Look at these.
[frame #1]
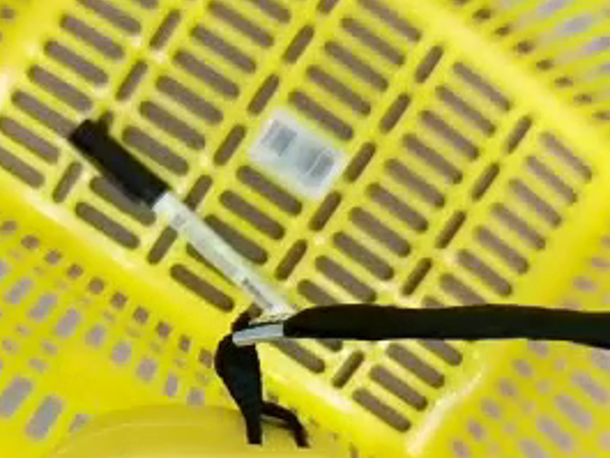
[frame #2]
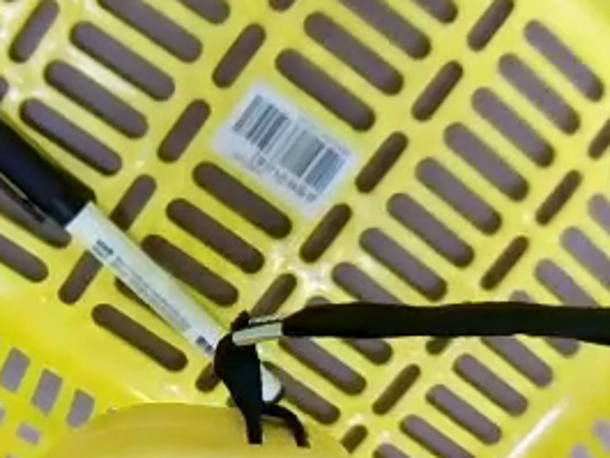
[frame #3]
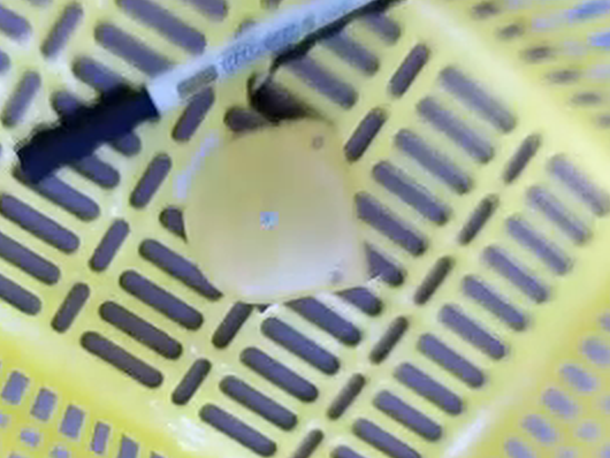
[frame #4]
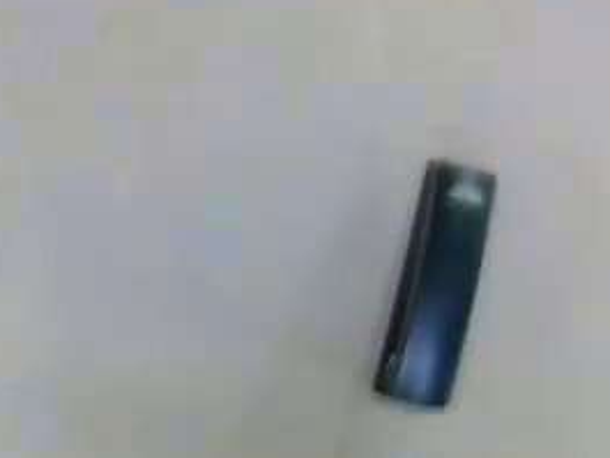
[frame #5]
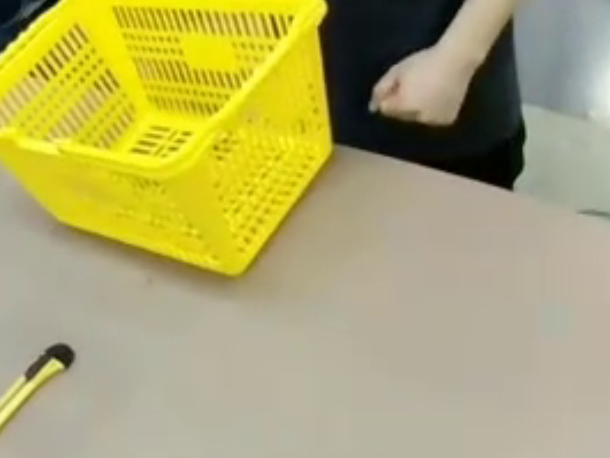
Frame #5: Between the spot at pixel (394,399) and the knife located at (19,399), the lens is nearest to the spot at pixel (394,399).
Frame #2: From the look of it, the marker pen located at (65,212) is 9.3 inches from the camera.
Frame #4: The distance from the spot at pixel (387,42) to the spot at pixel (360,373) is 6.6 inches.
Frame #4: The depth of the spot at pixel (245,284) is 16.5 inches.
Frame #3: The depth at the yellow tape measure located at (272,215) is 10.9 inches.
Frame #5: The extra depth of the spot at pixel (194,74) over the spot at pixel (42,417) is 7.2 inches.
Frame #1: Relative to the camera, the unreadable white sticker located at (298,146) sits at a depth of 15.0 inches.
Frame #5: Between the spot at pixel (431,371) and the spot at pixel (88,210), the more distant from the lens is the spot at pixel (88,210).
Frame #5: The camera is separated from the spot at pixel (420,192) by 32.4 inches.
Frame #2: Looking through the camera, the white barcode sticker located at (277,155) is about 9.9 inches away.
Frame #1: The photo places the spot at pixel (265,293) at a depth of 15.0 inches.
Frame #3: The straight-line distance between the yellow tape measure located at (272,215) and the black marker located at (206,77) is 2.0 inches.
